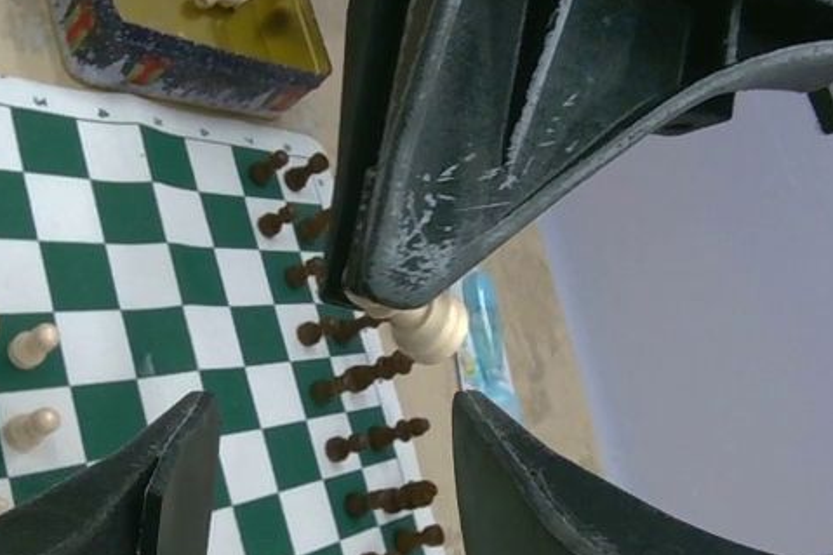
[request] If the hand keeps moving straight where it points, how far until the fingertips are level with the green-and-white checkered board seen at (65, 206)? Use centimetres.
[reply] 20.8
[request] Based on this wrist cam shot, is the green-and-white checkered board left of where the TCP is now?
[reply] yes
